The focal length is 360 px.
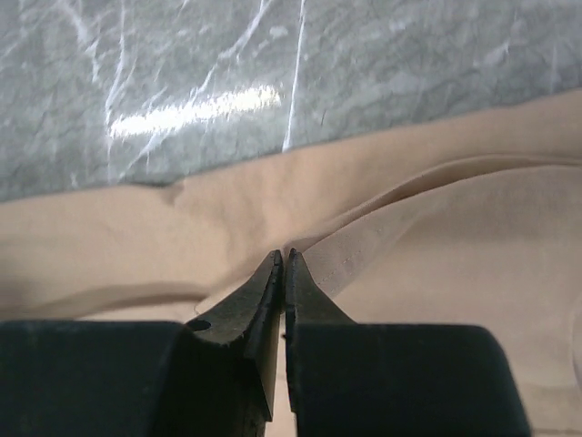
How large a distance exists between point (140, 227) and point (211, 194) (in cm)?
5.0

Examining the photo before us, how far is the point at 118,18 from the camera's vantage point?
0.190m

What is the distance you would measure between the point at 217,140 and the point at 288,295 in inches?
5.08

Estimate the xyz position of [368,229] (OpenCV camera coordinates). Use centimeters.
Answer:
(3.7, 0.7, 18.6)

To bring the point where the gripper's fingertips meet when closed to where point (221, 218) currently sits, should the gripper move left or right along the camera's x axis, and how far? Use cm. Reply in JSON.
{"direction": "left", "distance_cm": 3.7}

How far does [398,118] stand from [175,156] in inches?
4.98

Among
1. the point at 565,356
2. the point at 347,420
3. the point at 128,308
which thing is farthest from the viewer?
the point at 128,308

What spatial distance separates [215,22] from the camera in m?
0.183

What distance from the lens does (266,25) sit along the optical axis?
0.180 metres

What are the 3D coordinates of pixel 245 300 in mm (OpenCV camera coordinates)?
(-14, 22, 93)

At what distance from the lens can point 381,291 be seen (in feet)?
0.663

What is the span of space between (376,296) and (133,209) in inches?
5.89

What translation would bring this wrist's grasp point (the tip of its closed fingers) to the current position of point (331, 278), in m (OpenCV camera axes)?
(0.023, 0.015, 0.046)

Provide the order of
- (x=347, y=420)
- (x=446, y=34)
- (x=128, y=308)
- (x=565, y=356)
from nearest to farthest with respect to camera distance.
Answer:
(x=347, y=420) < (x=446, y=34) < (x=565, y=356) < (x=128, y=308)

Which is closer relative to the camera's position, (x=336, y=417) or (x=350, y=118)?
(x=336, y=417)

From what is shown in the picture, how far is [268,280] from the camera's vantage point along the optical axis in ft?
0.357

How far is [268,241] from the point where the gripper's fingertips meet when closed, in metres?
0.054

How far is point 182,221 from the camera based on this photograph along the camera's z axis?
20.3 centimetres

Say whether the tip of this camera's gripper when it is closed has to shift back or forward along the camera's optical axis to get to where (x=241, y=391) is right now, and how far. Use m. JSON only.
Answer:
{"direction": "back", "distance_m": 0.091}

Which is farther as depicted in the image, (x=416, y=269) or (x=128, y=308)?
(x=128, y=308)

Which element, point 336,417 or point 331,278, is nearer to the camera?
point 336,417

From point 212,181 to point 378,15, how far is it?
0.392 ft

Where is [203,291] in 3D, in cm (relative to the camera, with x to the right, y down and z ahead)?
(-5.8, 4.6, 21.9)

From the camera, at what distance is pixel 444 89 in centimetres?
17.6

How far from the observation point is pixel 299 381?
1.21 inches

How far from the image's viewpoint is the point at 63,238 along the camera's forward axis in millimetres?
225

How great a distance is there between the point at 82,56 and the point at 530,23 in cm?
23.1
